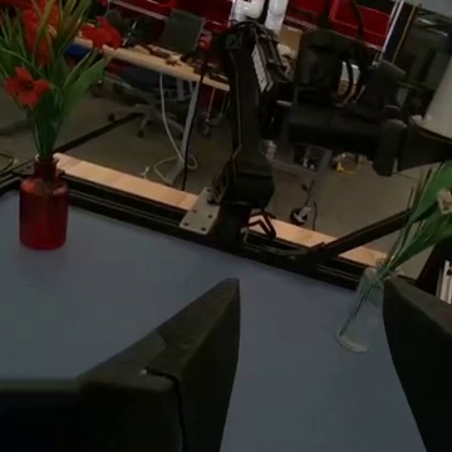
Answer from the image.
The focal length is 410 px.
What would a ruler say the red vase is, lengthwise?
1: 0.377 metres
2: 0.658 metres
3: 0.124 metres
4: 0.216 metres
3
What is the distance between the camera and the red blossom at (26, 88)?
1: 0.370 metres
2: 0.520 metres
1
Camera distance of the red vase?
1: 0.535 metres
2: 0.334 metres
1
